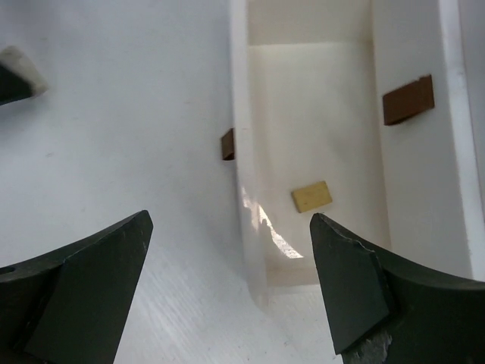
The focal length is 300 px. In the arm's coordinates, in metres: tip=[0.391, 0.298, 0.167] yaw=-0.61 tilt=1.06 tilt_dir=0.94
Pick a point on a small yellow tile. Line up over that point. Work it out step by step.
Small yellow tile: pixel (312, 197)
Where the gripper would land: (230, 228)
Offset right in the image ≈ 0.076 m
Offset up in the image ≈ 0.030 m
Image right, in the arm's axes = (cos(yaw), sin(yaw)) = (cos(-0.61), sin(-0.61)) = (0.820, -0.573)
Image up, in the arm's axes = (-sin(yaw), cos(yaw)) = (0.573, 0.820)
Move = offset right · image right + offset up · image up = 0.076 · (0.820, -0.573) + 0.030 · (0.573, 0.820) = (0.080, -0.019) m
Target = tip + move = (0.391, 0.298) + (0.080, -0.019) = (0.471, 0.279) m
Length of the move = √(0.080² + (-0.019)²) = 0.082 m
Lined up before the move (within 0.02 m)? 0.082 ≥ 0.02, so no
